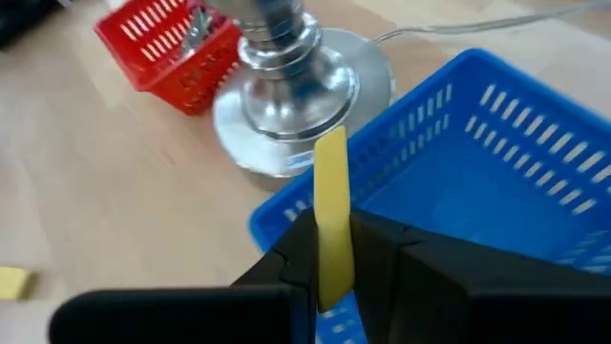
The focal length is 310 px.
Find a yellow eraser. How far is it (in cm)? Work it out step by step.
Location: (15, 276)
Edge pixels: (15, 268), (15, 298)
Span in pixels = 298 - 268 = 30 px
Real span ≈ 2.3 cm
Depth = focal length × real span / span in pixels = 310 × 2.3 / 30 = 23.8 cm
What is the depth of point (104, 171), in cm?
26.9
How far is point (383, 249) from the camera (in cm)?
6.8
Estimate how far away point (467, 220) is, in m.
0.180
